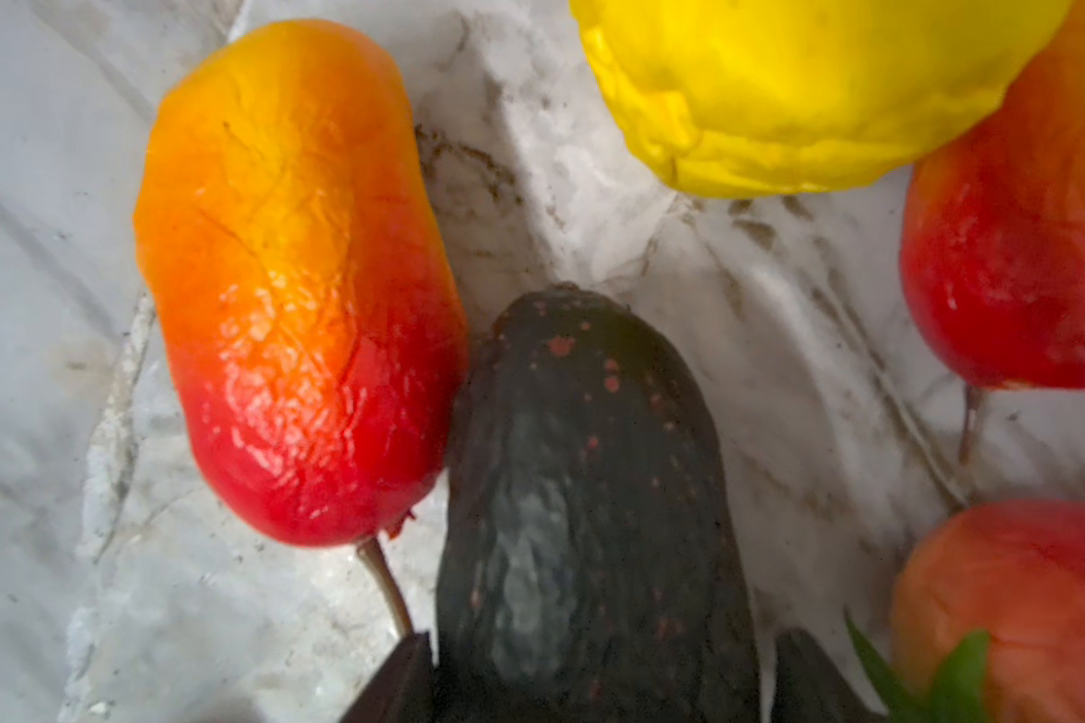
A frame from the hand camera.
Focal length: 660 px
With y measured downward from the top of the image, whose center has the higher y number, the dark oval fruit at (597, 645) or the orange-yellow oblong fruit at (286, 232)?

the dark oval fruit

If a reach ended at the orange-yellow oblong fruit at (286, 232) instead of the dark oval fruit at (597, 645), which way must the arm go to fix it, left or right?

right

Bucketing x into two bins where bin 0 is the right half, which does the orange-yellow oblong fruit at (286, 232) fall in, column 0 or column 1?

column 1

